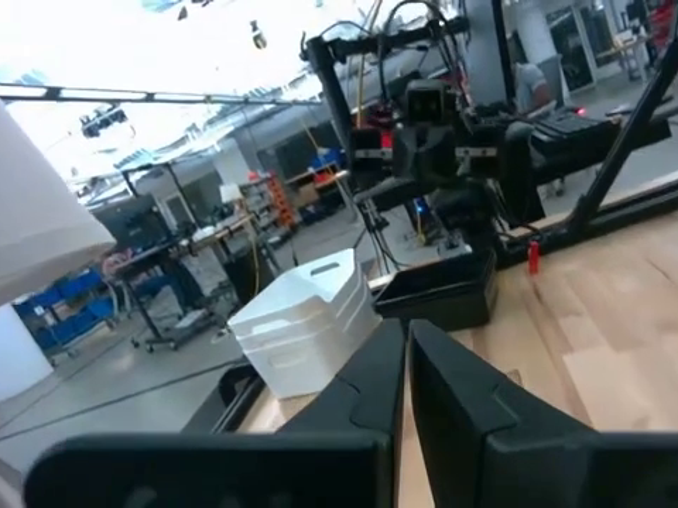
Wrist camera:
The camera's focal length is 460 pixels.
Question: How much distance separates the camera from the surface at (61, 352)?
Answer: Depth: 5.310 m.

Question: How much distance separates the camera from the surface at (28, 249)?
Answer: Depth: 0.229 m.

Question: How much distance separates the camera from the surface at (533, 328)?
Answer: Depth: 0.508 m.

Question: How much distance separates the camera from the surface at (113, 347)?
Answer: Depth: 5.343 m.

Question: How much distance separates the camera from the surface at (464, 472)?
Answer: Depth: 0.063 m.

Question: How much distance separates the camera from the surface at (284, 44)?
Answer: Depth: 4.592 m.

